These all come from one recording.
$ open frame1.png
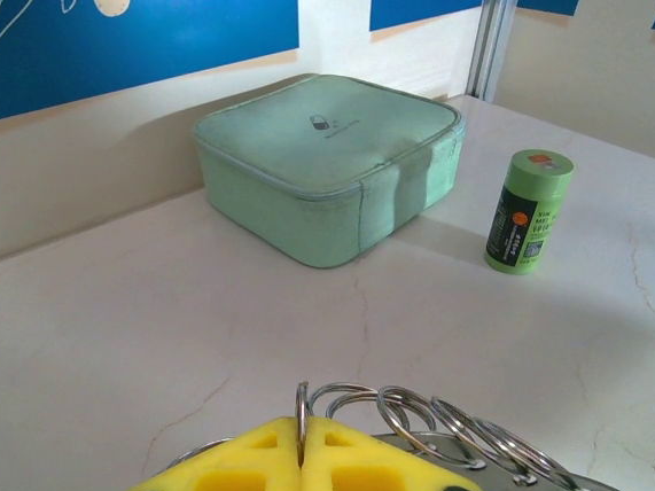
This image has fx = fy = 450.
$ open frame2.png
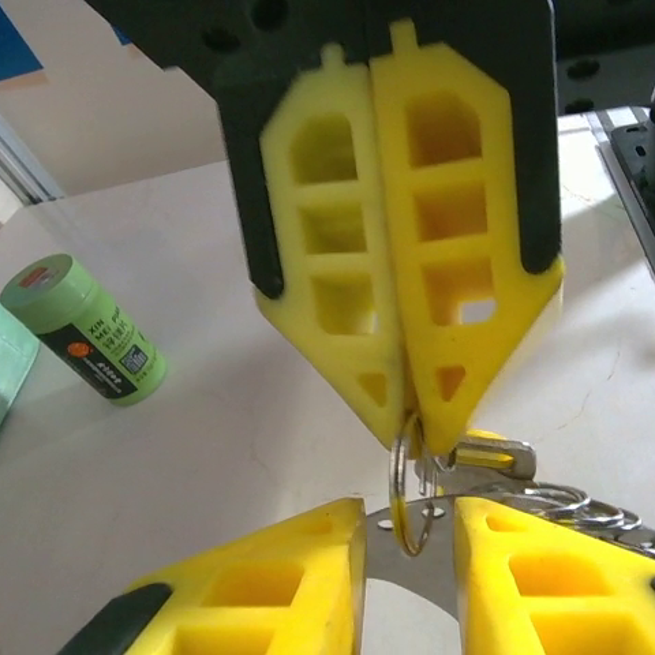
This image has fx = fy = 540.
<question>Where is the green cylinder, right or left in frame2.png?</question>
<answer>left</answer>
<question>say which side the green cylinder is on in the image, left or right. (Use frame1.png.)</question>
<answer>right</answer>
